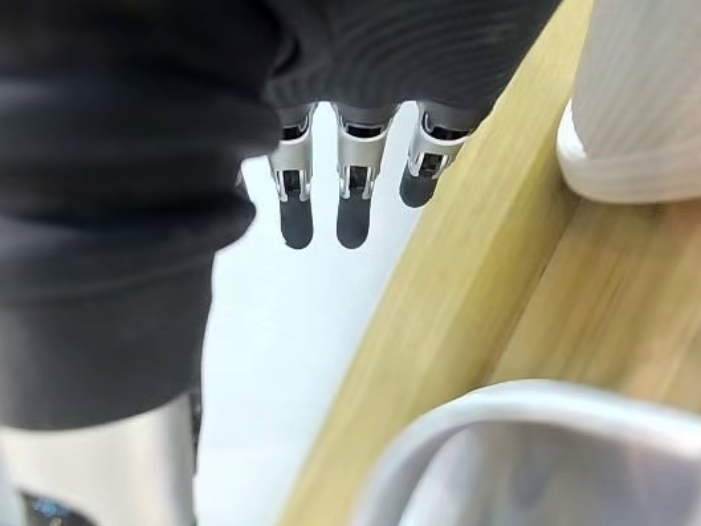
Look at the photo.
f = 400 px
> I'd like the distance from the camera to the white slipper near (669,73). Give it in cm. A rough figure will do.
11
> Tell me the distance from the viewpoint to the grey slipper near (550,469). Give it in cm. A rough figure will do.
12
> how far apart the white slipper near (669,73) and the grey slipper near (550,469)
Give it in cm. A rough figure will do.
11
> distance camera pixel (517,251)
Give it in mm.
143
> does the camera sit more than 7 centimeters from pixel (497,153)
Yes.
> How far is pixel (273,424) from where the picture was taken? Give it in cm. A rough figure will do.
16
